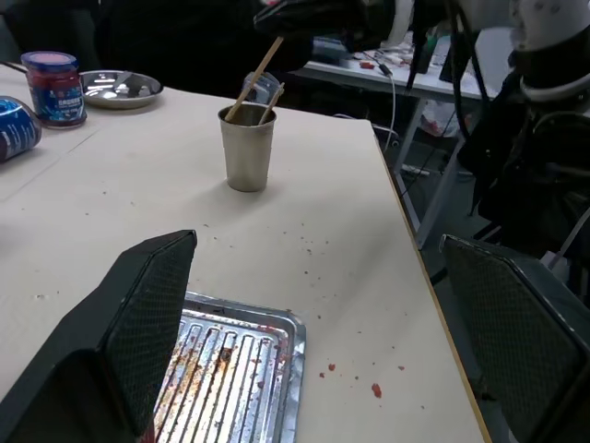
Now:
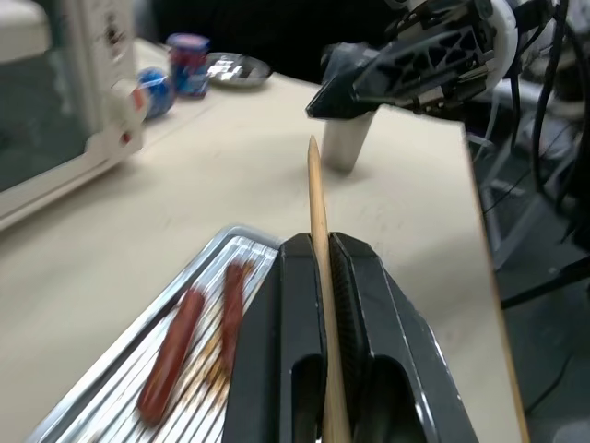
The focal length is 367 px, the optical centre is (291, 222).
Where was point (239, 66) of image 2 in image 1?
[123, 85]
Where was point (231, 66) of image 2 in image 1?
[114, 85]
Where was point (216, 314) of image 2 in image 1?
hidden
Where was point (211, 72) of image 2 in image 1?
[89, 94]
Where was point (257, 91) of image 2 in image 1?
[150, 109]
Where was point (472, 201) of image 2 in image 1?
[392, 200]
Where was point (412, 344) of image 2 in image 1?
on the gripper
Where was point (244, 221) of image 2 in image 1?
hidden
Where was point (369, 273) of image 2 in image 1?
on the gripper
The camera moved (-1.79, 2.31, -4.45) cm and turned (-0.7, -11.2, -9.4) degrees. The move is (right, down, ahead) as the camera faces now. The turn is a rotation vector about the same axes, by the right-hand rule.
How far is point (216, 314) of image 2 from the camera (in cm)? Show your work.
In image 1: hidden, so can't triangulate
Depth ≈ 25.8 cm
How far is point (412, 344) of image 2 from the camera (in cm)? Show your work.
In image 1: it moves with the camera, so can't triangulate
Depth ≈ 6.2 cm
